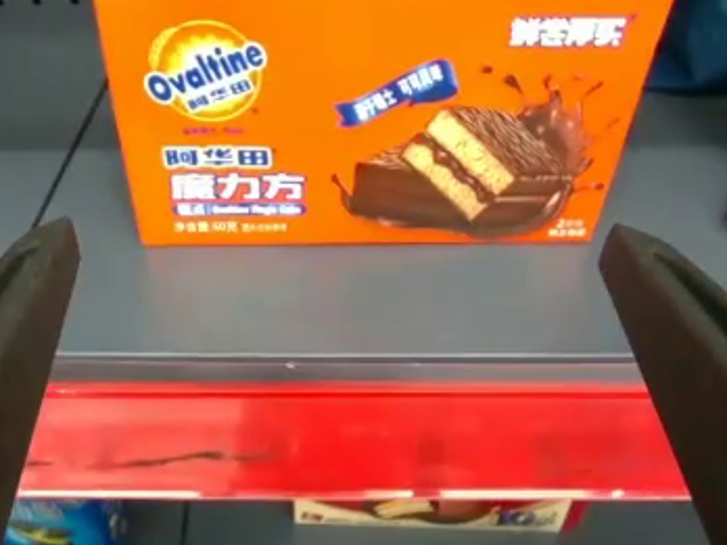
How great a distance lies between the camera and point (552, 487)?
9.61 inches

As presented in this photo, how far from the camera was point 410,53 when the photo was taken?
230mm

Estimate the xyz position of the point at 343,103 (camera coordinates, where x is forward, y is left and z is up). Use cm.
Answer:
(24.0, 0.8, 6.0)

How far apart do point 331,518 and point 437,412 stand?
0.446 metres

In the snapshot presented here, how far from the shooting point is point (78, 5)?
1.429ft

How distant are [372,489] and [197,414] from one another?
2.61 inches

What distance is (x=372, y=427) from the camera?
0.233m

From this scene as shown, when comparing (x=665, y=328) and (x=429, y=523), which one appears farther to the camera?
(x=429, y=523)

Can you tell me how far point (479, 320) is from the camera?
9.90 inches

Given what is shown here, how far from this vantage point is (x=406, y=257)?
0.275 meters

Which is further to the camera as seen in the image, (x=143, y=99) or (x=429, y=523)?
(x=429, y=523)

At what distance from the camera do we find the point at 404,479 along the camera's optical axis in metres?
0.239

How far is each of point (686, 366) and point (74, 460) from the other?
199mm

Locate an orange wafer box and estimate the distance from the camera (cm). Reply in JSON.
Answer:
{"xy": [383, 90], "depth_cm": 23.8}

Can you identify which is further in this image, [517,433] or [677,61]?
[677,61]

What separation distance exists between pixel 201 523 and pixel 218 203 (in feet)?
1.523

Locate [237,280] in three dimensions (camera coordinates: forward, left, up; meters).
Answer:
(0.260, 0.049, -0.003)

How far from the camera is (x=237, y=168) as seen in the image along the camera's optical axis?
252 mm
